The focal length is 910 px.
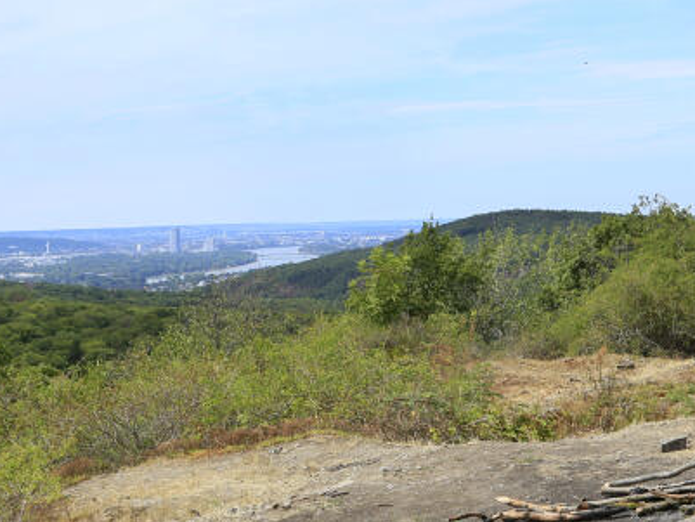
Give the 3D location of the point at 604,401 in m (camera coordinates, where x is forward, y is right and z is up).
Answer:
(16.03, 4.59, -2.53)

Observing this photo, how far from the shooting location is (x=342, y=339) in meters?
23.0

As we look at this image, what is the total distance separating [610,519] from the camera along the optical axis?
8.77 meters

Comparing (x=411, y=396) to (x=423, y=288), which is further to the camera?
(x=423, y=288)

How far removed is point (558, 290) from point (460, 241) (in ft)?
25.7

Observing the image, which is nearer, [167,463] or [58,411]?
[167,463]

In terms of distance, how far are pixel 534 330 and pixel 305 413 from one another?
1249 cm

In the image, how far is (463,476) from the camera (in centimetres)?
1124

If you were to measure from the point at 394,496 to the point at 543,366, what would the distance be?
12.2 m

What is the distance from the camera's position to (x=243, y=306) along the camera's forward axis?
33019 millimetres

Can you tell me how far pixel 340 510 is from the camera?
10731 millimetres

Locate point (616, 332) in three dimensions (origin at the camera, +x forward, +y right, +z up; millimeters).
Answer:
(23706, 7079, -1906)

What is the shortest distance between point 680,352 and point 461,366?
547 cm

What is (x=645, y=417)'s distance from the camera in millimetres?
14553

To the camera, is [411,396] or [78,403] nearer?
[411,396]

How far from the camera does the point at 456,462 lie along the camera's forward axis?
479 inches

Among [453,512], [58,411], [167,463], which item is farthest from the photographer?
[58,411]

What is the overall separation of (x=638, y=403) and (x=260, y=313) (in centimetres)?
1913

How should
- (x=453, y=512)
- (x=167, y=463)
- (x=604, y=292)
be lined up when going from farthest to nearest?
(x=604, y=292) → (x=167, y=463) → (x=453, y=512)

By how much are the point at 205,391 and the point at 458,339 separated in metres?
10.8

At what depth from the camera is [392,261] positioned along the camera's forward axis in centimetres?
3660

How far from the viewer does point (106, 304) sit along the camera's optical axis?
71258 millimetres

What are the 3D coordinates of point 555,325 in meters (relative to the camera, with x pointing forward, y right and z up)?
(26.57, 6.13, -1.93)
